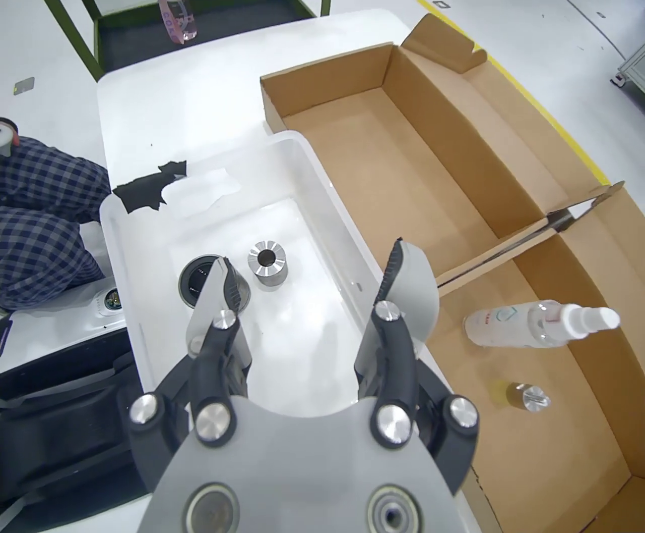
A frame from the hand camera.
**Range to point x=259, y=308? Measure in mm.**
It's about 275 mm away.

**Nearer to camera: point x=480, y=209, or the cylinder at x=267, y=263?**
The cylinder at x=267, y=263, it seems.

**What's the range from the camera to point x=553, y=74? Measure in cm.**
The camera is 146.3 cm from point x=553, y=74.

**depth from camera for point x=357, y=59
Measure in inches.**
Around 12.9 in.

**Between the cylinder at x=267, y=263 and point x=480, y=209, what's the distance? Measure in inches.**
About 11.4 in, straight-line.

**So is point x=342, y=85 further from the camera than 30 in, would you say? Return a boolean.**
false

